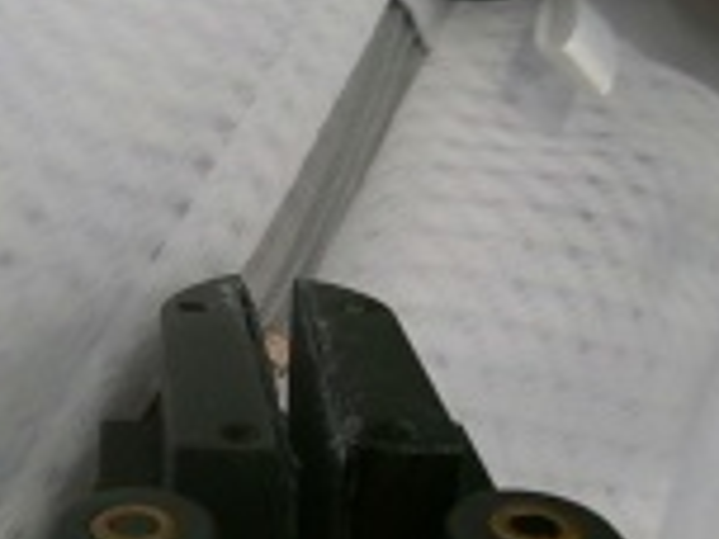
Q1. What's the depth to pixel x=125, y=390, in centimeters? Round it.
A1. approximately 11 cm

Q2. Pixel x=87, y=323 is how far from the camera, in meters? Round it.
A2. approximately 0.11 m

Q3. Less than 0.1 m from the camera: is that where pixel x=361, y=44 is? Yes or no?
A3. no

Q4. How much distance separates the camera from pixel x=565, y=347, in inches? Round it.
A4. approximately 6 in

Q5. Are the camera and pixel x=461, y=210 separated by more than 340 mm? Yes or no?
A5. no

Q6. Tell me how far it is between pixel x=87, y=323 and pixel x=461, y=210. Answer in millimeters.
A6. approximately 62 mm

